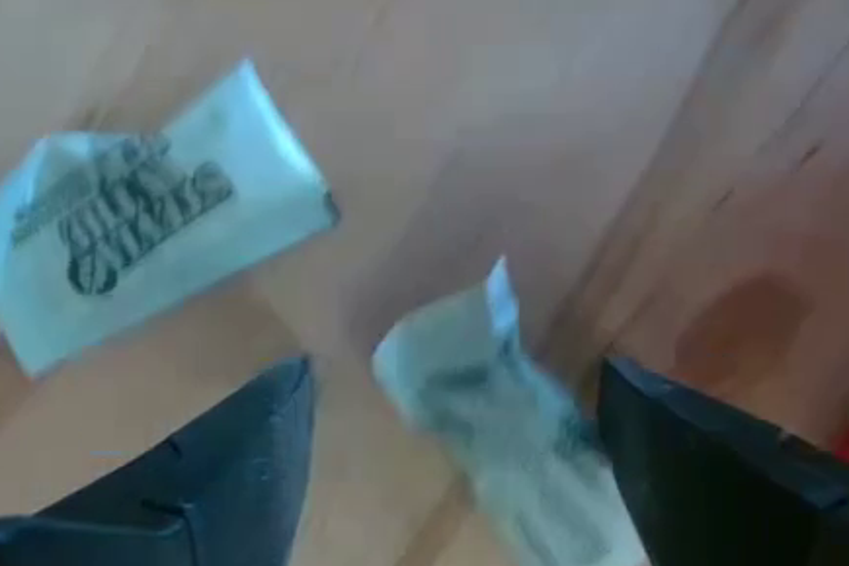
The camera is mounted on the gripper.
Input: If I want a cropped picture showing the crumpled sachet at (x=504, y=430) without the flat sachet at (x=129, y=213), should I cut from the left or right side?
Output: left
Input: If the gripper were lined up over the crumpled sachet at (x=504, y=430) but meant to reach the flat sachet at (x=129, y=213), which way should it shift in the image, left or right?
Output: left
